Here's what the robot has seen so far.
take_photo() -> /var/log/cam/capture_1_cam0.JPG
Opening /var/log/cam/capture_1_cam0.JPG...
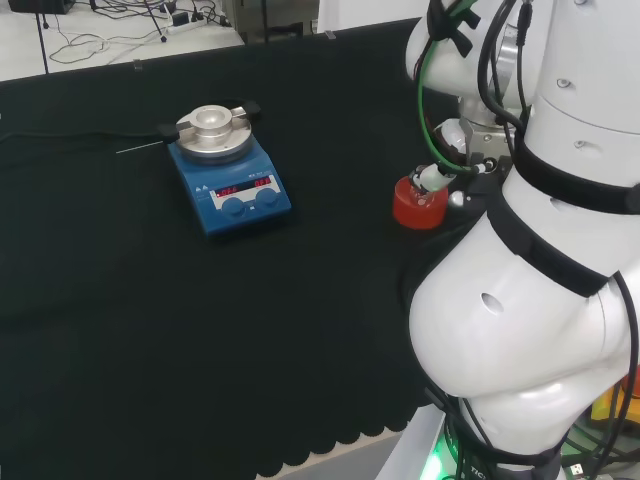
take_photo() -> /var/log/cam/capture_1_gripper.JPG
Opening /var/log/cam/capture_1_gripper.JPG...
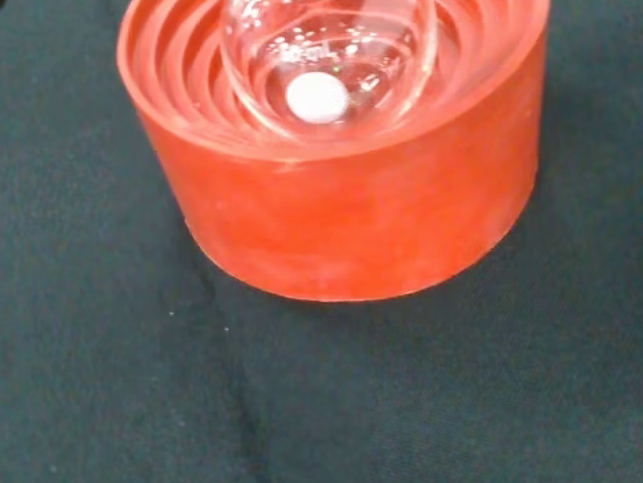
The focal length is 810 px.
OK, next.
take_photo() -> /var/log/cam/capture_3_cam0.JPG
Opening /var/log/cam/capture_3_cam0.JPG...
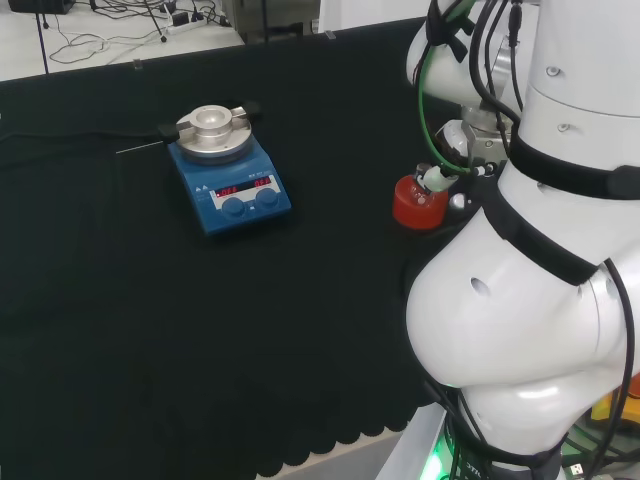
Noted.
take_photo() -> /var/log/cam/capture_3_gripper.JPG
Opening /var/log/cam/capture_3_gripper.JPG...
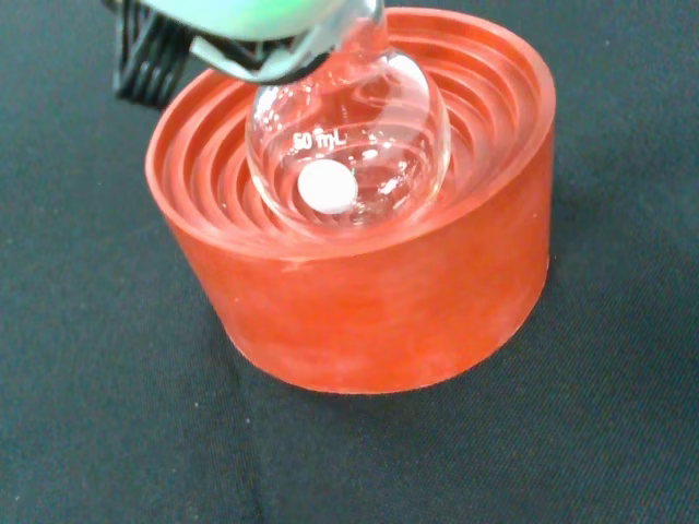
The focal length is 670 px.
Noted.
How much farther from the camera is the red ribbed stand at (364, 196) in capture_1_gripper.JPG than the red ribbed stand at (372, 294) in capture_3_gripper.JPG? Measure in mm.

27 millimetres

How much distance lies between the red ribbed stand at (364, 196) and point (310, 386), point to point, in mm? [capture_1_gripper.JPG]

45 millimetres

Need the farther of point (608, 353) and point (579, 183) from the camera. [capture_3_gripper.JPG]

point (579, 183)

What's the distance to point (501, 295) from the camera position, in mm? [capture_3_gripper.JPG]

149 millimetres

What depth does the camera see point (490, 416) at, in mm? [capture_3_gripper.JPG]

150 millimetres

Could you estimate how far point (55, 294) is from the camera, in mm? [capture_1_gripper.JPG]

202 millimetres

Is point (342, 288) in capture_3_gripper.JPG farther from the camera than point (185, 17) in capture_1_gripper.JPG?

no

